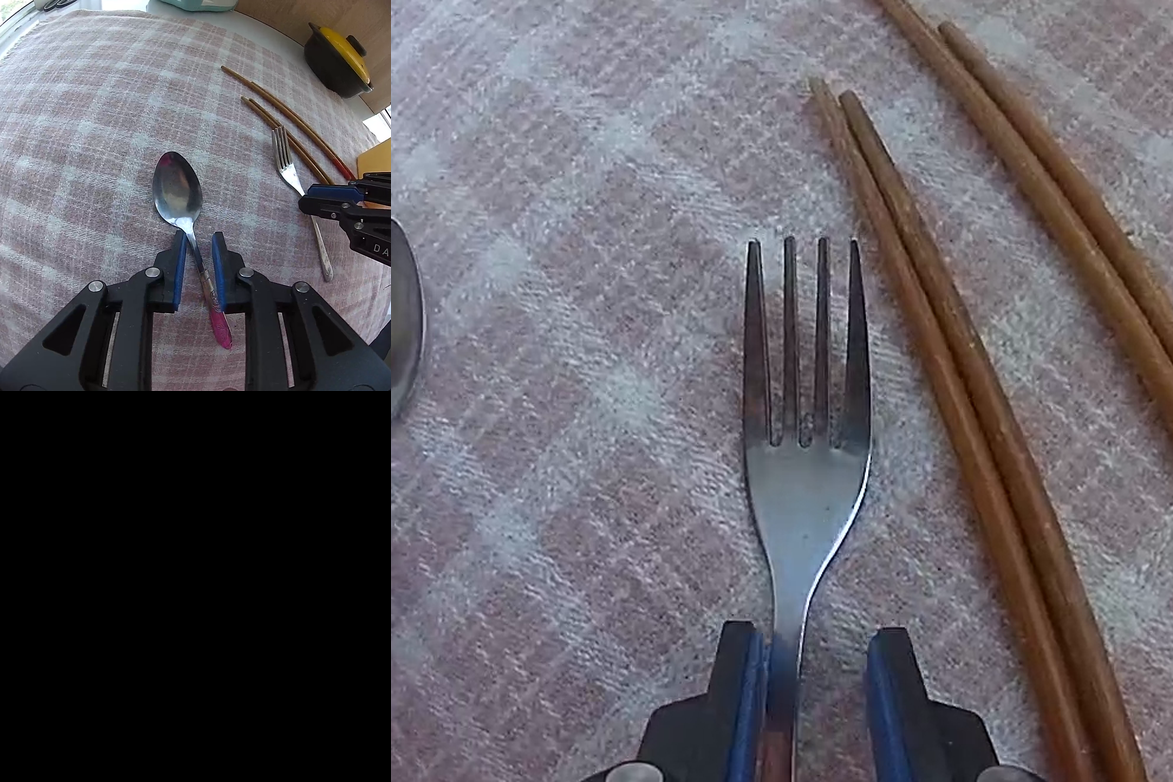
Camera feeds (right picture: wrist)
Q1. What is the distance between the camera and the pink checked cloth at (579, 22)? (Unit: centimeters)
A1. 17.6 centimeters.

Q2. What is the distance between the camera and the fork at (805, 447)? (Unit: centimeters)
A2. 13.5 centimeters.

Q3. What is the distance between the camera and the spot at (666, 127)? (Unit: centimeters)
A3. 16.1 centimeters.

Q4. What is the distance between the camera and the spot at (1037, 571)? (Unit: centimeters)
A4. 12.0 centimeters.

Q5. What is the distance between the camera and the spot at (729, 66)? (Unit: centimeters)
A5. 16.2 centimeters.

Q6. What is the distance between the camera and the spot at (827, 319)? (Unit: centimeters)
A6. 14.1 centimeters.

